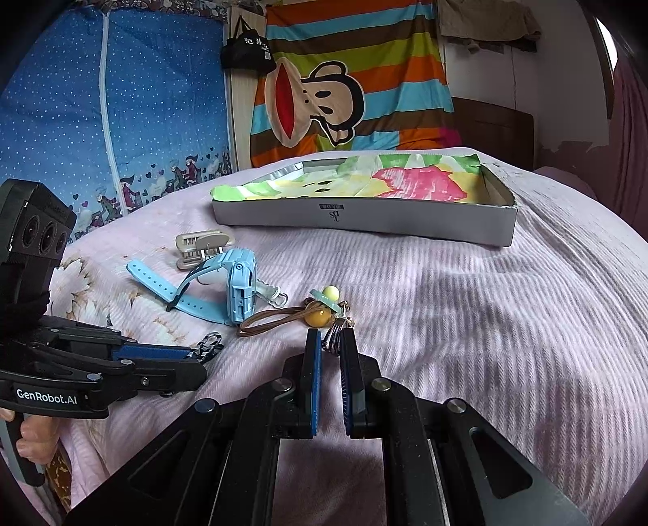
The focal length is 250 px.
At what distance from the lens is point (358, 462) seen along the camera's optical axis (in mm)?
81

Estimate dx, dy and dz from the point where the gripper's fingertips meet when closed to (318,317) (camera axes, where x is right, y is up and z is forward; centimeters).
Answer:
(-0.5, 0.9, 2.4)

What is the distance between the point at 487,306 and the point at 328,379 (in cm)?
9.4

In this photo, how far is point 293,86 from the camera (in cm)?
127.3

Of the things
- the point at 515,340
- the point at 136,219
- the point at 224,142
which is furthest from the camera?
the point at 224,142

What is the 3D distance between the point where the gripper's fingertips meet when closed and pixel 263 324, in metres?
0.043

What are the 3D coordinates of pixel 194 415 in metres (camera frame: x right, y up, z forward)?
(-0.040, -0.044, 0.060)

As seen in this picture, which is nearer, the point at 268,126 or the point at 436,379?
the point at 436,379

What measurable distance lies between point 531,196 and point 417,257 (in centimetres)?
23.4

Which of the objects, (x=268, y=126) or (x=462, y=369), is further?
(x=268, y=126)

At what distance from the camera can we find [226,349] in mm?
136

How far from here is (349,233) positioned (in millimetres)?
225

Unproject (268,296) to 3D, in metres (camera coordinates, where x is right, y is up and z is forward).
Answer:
(-0.040, -0.017, 0.173)

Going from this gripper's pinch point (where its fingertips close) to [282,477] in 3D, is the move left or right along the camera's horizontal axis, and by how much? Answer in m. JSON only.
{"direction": "left", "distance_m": 0.019}

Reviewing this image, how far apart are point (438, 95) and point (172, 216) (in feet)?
5.323

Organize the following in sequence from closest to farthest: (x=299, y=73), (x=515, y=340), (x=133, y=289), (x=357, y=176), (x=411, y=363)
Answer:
(x=515, y=340)
(x=411, y=363)
(x=133, y=289)
(x=357, y=176)
(x=299, y=73)

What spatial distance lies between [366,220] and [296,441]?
178 millimetres

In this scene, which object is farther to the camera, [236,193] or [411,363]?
[236,193]

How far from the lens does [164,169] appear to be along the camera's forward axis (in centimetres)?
84.0

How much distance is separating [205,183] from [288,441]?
463 mm

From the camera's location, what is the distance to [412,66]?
110.7cm

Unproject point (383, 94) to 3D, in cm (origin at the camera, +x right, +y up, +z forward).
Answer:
(36.8, 112.8, 125.0)

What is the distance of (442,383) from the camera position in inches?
3.74

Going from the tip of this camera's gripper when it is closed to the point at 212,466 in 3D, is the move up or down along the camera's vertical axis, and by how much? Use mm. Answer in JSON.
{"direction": "down", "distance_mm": 17}

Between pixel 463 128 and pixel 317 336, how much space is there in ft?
5.770

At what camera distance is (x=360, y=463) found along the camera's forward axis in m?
0.081

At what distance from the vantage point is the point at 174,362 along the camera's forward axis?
0.109 meters
